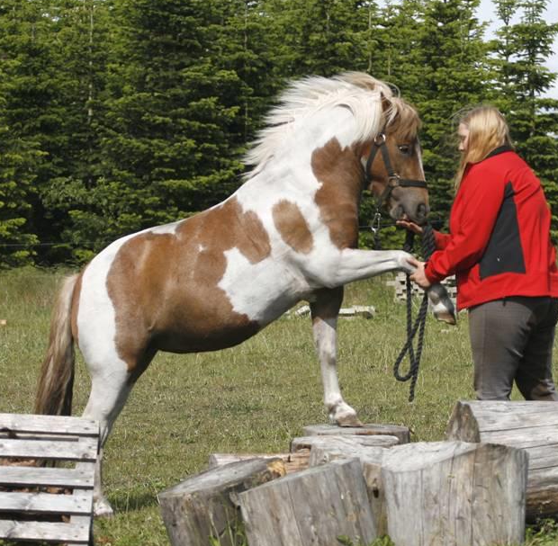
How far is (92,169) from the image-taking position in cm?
4152

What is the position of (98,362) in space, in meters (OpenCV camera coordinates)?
(-1.17, 0.58, 6.82)

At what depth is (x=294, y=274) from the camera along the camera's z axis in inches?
256

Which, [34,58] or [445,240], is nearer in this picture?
[445,240]

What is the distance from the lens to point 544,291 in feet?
19.4

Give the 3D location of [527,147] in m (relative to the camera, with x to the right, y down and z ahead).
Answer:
(8.87, -4.49, 37.52)

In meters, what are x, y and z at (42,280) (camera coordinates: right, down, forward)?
(-5.87, 0.18, 26.29)

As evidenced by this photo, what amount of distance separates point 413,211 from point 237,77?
31926mm

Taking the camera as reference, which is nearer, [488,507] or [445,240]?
[488,507]

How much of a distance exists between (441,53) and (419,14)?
182 inches

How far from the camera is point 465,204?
19.7ft

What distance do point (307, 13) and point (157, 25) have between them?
5.80 meters

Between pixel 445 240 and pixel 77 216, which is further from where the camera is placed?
pixel 77 216

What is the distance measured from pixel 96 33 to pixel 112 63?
7.83 feet

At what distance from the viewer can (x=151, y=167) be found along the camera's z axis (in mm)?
38302

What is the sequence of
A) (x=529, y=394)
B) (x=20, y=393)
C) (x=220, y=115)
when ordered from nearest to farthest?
(x=529, y=394), (x=20, y=393), (x=220, y=115)

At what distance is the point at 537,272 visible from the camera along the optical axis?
5905 millimetres

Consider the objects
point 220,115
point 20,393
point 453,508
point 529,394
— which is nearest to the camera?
point 453,508

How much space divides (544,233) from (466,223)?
0.45 meters

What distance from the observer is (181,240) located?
681 cm

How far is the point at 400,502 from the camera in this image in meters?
5.08

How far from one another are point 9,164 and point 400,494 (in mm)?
34473

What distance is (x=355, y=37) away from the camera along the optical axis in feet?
130
